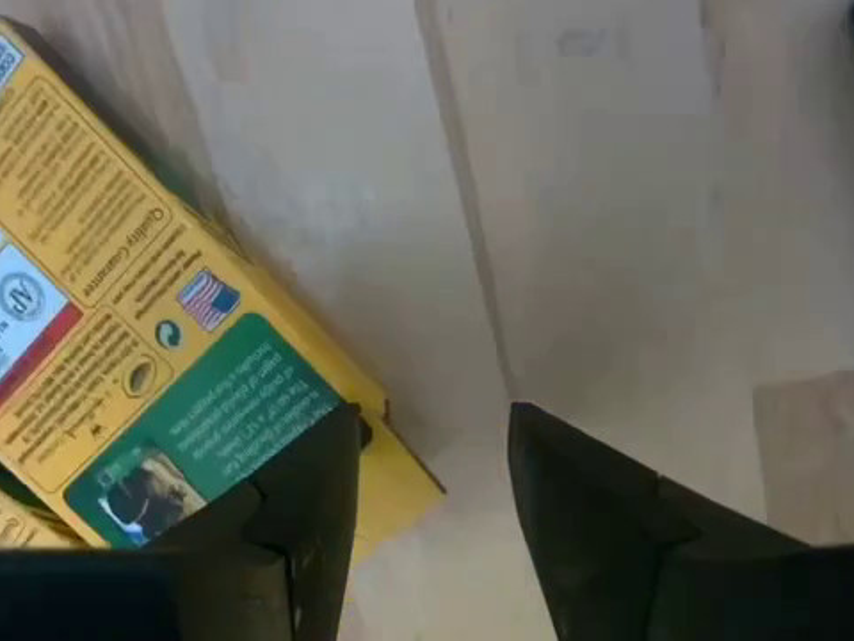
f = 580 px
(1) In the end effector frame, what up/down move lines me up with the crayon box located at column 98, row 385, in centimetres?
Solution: 0.9 cm up
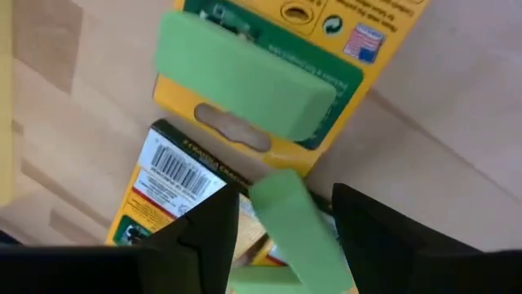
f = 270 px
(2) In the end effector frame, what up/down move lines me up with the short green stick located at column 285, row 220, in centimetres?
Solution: 0.7 cm down
